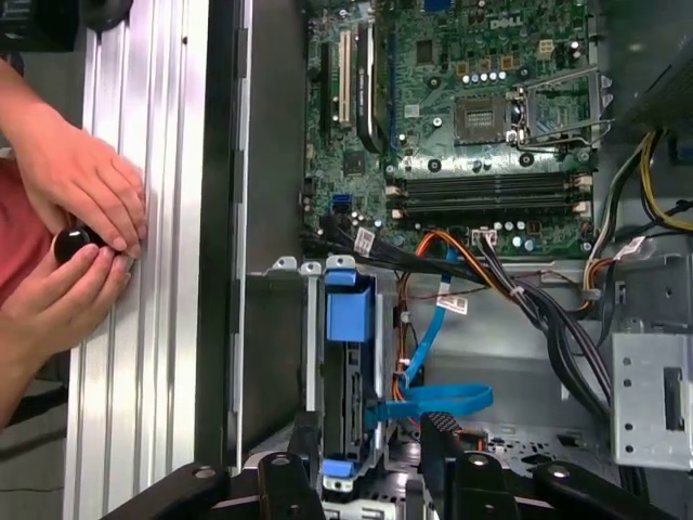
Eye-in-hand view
> Relative to the camera, is the disk at pixel [349, 395] nearer than the table at pixel [140, 325]?
yes
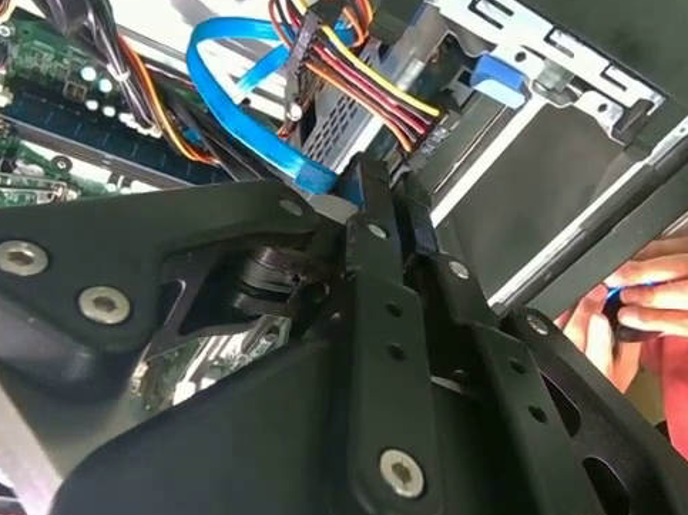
> Relative to the camera, is the spot at [211, 124] nearer than the spot at [64, 451]?
no
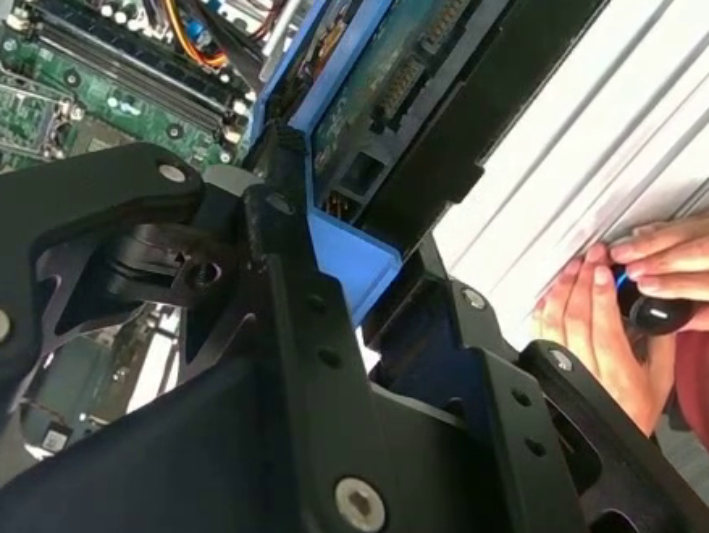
> Relative to the camera, is the spot at [78, 107] nearer than the spot at [666, 469]?
no
